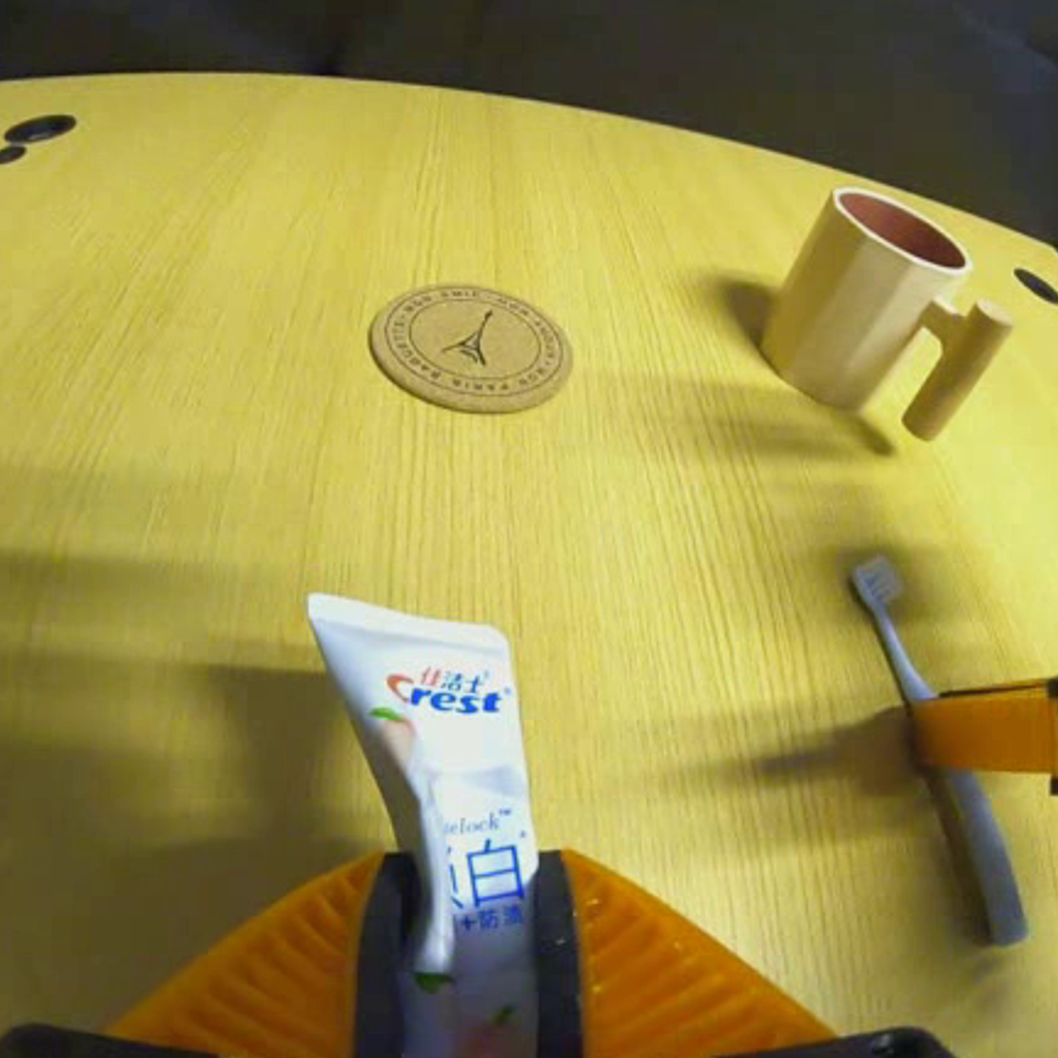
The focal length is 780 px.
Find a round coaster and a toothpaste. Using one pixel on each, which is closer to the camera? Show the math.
Round coaster: at (466, 341), depth ~ 34.1 cm
Toothpaste: at (422, 672), depth ~ 13.8 cm
Compare the depths: 13.8 < 34.1
Closer to the camera: toothpaste
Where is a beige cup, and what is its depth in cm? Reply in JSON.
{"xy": [880, 268], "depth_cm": 29.3}
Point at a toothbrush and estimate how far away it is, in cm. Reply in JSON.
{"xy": [880, 586], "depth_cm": 28.6}
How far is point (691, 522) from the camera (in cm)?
29.9
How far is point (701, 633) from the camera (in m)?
0.266
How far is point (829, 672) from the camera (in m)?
0.261
